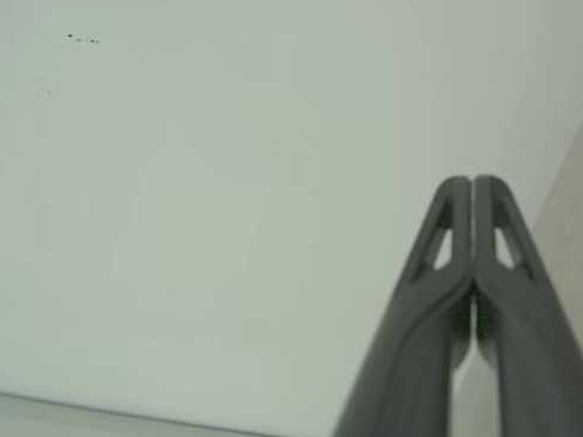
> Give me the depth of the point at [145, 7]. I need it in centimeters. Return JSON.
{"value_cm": 66.3}
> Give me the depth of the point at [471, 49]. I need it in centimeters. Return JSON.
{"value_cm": 58.6}
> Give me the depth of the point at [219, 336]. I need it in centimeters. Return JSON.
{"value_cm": 97.2}
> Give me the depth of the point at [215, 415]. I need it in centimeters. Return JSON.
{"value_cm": 110.0}
